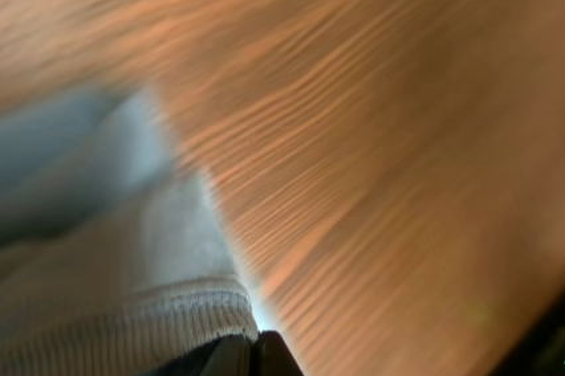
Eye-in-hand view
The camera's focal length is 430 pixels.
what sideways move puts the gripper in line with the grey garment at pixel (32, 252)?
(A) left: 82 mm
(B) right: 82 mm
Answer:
(A)
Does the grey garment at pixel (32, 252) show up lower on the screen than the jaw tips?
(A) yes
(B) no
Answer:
(B)
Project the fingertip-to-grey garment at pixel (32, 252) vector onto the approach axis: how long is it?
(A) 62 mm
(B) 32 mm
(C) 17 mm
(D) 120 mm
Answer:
(A)
